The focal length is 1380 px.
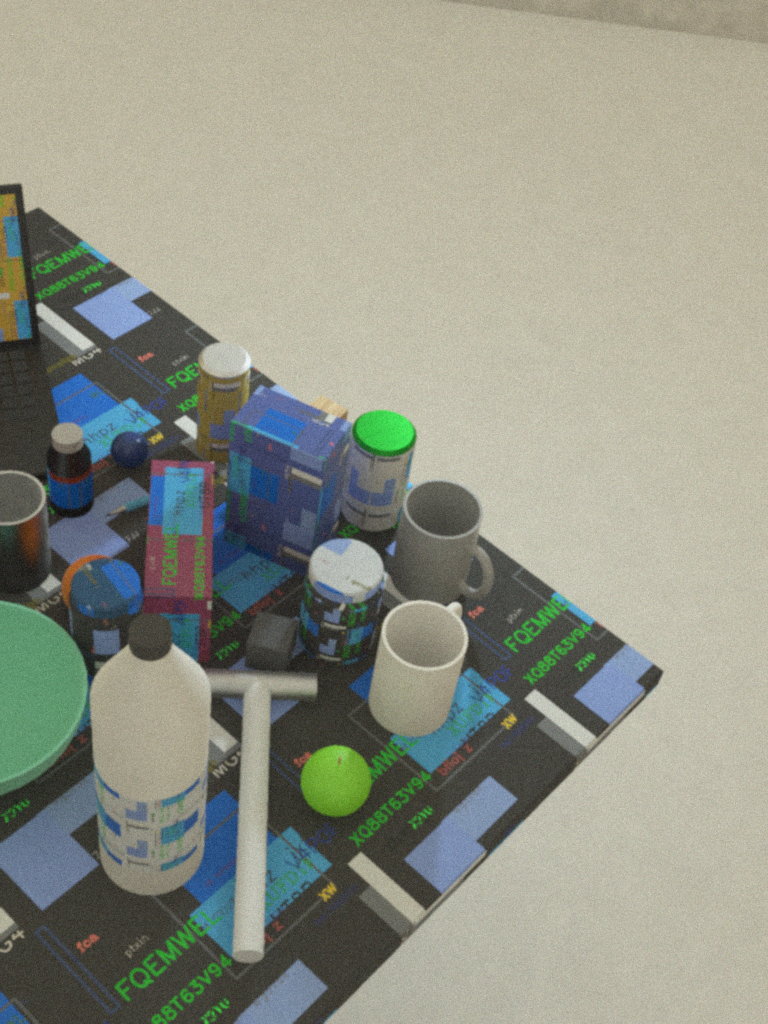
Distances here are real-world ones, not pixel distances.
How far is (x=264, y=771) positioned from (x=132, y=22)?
273.5 centimetres

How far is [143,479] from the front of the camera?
4.836 ft

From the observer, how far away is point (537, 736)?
1316mm

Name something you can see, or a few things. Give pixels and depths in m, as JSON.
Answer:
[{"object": "mug", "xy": [436, 556], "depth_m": 1.348}]

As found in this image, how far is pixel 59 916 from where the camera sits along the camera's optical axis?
3.743 feet

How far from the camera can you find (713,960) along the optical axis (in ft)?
6.479

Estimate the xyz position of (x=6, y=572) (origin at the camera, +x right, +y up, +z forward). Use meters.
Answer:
(-0.362, -0.058, 1.328)

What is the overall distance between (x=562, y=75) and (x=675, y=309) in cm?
92.3

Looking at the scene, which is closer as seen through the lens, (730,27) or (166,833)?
(166,833)

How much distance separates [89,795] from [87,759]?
0.037m

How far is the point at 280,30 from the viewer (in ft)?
11.616

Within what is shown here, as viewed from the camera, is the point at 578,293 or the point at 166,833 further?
the point at 578,293

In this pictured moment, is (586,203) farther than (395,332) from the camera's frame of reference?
Yes

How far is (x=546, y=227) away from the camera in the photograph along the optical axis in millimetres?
3109

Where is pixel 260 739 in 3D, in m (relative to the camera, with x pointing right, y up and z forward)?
(-0.111, -0.205, 1.248)

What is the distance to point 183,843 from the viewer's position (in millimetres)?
1119

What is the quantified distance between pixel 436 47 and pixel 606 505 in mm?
1593

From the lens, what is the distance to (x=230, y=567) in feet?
4.620
